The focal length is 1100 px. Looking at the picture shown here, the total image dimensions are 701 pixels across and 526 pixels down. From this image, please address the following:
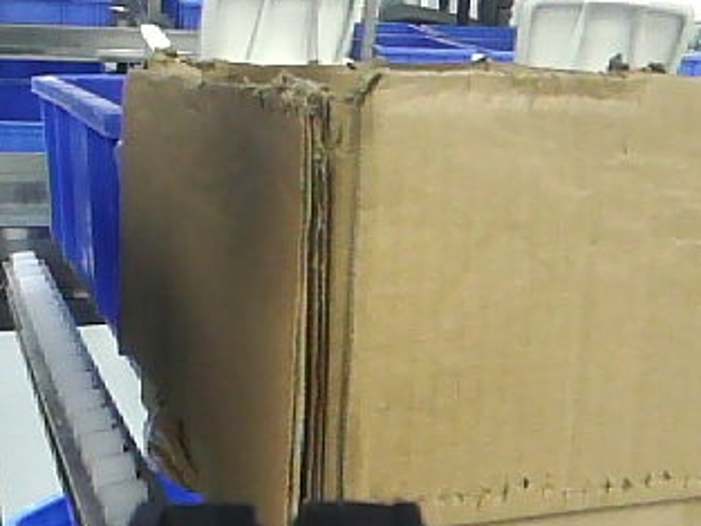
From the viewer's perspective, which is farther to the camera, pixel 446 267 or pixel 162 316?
pixel 162 316

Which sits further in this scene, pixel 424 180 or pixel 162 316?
pixel 162 316

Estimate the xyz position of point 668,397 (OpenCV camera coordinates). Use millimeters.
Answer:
(105, 45, 382)

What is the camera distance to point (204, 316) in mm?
405

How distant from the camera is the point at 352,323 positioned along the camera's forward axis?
32.4 cm

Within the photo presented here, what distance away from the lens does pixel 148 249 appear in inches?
19.52

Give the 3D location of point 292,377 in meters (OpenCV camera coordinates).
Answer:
(-0.018, 0.035, 0.337)

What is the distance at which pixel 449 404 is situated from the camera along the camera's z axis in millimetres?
345

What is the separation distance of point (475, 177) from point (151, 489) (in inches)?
9.51

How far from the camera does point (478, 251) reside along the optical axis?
336mm

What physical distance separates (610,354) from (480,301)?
5.5 centimetres

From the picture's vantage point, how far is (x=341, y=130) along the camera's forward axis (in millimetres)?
318

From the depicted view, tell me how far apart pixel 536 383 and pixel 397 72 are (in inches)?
4.31

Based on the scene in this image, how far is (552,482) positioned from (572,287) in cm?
6.5

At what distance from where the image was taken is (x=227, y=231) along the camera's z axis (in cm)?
38.3

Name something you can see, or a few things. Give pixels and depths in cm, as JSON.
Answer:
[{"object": "box", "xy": [619, 332], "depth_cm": 36.8}]

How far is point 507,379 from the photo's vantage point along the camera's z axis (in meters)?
0.352

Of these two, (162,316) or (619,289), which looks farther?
(162,316)
